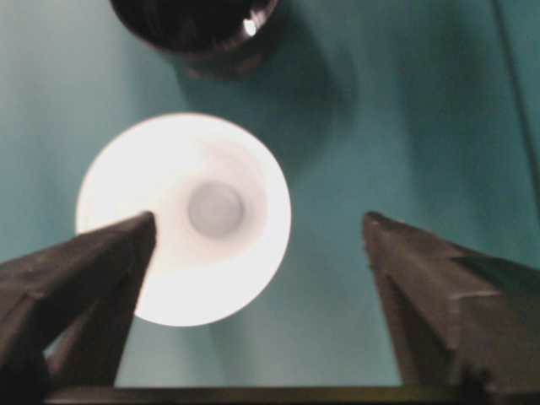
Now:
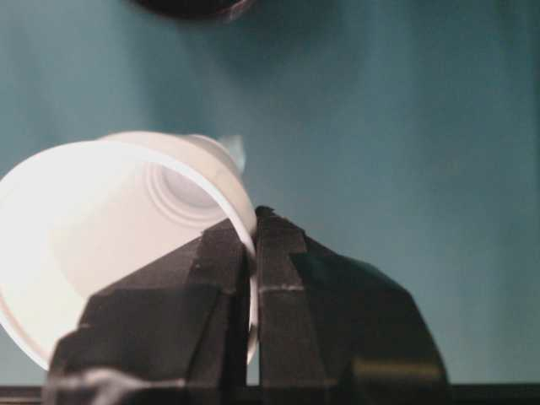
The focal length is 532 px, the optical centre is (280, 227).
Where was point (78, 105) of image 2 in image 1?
[73, 136]
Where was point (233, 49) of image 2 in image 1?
[232, 81]
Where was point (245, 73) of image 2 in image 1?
[243, 105]
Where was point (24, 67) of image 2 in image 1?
[24, 98]
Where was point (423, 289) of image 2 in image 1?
hidden
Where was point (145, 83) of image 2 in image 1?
[142, 114]
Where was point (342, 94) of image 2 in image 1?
[341, 126]
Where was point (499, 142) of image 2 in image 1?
[503, 177]
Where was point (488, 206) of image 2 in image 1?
[497, 246]
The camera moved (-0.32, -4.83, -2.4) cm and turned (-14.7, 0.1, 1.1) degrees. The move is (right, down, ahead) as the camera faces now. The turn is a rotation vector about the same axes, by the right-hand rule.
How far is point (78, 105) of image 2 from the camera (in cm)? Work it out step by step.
Match in image 1: (73, 136)
Lens distortion: small
With the camera's turn undone = (73, 136) rotated by (14.7, -0.1, -1.1) degrees = (52, -10)
Parallax in y = -10 - 105 = -115 px
Pixels from centre = -10 - 227 = -237 px
Depth = (focal length * move down - pixels from centre * move ahead) / parallax = (532 * (-4.83) - (-237) * (-2.4)) / (-115) = (-2569.56 - 568.8) / (-115) = -3138.36 / (-115) = 27.3 cm
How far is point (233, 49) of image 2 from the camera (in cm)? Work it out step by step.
Match in image 1: (232, 81)
Lens distortion: small
With the camera's turn undone = (232, 81) rotated by (14.7, -0.1, -1.1) degrees = (221, -80)
Parallax in y = -80 - 49 = -129 px
Pixels from centre = -80 - 227 = -307 px
Depth = (focal length * move down - pixels from centre * move ahead) / parallax = (532 * (-4.83) - (-307) * (-2.4)) / (-129) = (-2569.56 - 736.8) / (-129) = -3306.36 / (-129) = 25.6 cm
